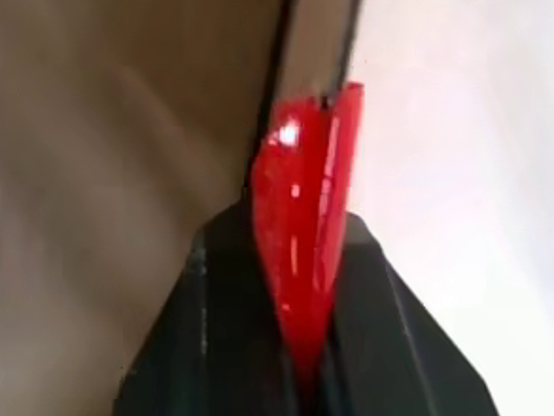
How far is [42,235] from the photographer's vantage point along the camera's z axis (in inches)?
4.25

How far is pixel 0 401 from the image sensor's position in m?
0.108

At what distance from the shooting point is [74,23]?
107 millimetres

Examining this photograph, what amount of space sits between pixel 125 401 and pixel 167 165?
0.057 m

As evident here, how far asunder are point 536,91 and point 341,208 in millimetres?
104

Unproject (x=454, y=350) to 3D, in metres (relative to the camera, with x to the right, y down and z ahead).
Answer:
(0.015, 0.012, 0.067)

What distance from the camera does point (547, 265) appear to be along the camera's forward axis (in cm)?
16.7

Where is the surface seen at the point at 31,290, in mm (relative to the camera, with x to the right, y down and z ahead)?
(-36, 12, 108)

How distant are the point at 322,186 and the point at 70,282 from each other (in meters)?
0.057

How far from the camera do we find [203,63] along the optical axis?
0.378 ft

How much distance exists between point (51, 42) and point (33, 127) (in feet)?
0.042

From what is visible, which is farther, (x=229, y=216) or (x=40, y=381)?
(x=40, y=381)

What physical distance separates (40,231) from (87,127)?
1.7 centimetres

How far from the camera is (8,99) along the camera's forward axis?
104 mm

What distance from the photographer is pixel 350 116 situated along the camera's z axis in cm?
6.7

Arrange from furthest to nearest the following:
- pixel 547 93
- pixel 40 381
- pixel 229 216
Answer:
pixel 547 93 > pixel 40 381 > pixel 229 216

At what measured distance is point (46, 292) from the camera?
0.109 metres

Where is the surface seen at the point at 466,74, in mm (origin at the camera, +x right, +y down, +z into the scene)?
(40, -29, 162)

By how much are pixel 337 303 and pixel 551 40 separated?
109mm

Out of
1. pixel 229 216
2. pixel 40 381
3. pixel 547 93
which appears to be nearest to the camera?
pixel 229 216

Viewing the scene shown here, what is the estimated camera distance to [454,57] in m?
0.162

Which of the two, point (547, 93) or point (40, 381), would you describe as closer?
point (40, 381)
